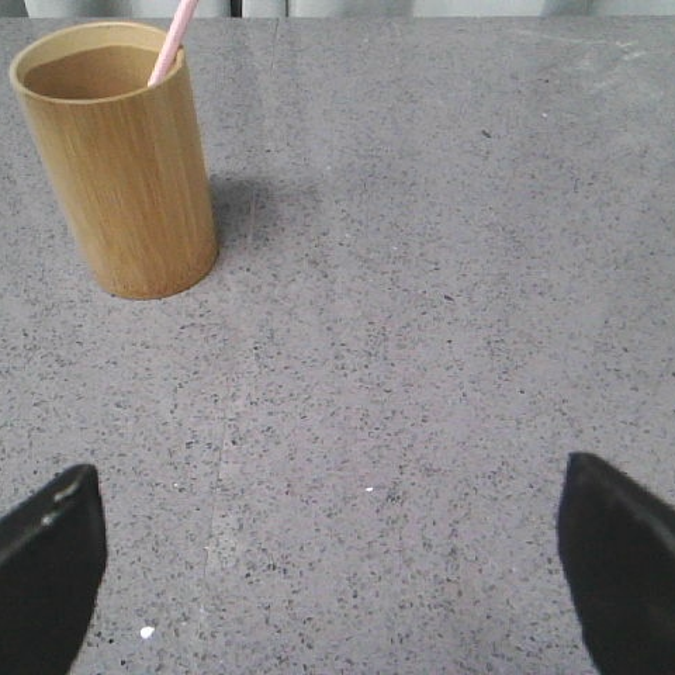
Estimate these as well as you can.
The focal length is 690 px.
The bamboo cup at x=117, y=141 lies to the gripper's left.
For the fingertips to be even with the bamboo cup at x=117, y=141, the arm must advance 23.5 cm.
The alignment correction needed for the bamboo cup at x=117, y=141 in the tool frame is 10.4 cm left and 3.6 cm up.
